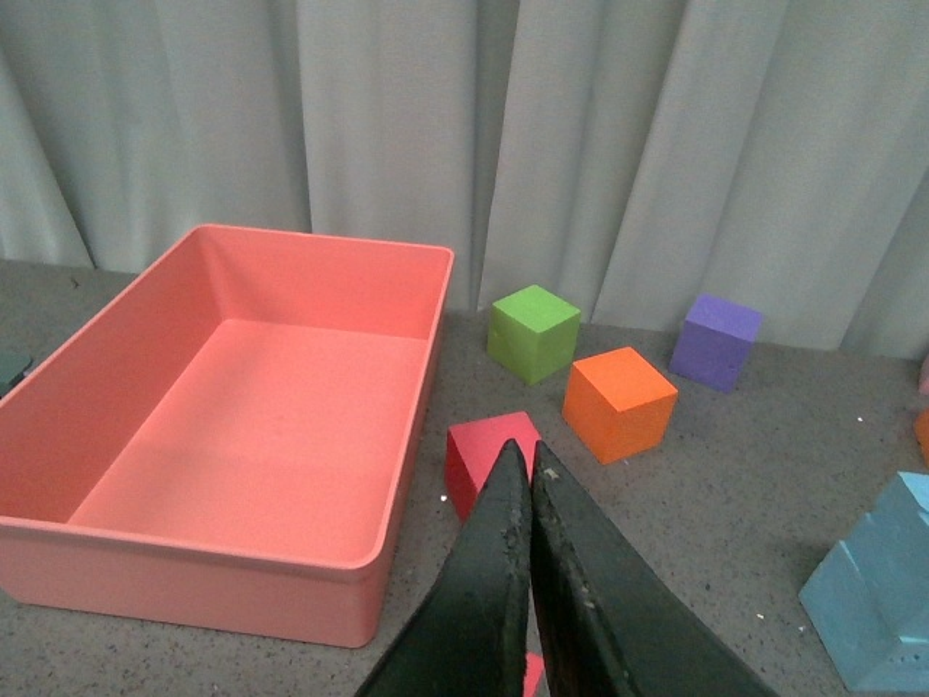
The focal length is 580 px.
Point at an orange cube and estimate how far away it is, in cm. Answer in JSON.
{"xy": [620, 402], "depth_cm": 44.0}
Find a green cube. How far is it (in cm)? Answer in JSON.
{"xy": [534, 333], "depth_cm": 51.9}
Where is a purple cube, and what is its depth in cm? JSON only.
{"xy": [717, 341], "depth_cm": 53.7}
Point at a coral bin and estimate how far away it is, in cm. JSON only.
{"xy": [349, 436], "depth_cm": 47.7}
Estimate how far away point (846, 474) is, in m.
0.48
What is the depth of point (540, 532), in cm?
8.3
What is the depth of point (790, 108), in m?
0.50
